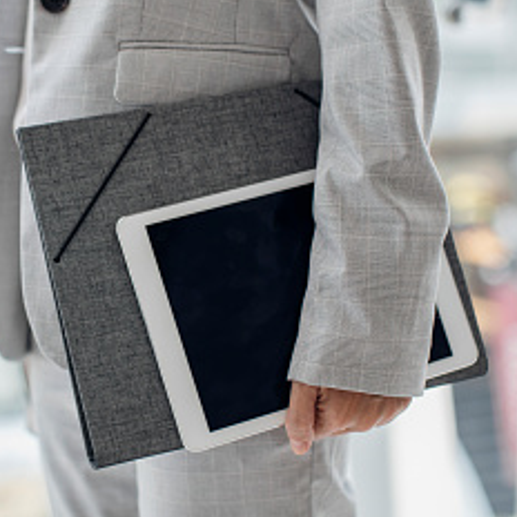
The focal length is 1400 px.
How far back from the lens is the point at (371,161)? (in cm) 89.0 cm
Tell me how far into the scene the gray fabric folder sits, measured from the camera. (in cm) 92.6 cm
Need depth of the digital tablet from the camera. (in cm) 92.4 cm
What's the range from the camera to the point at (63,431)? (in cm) 109.3 cm
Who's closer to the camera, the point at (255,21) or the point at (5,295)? The point at (255,21)
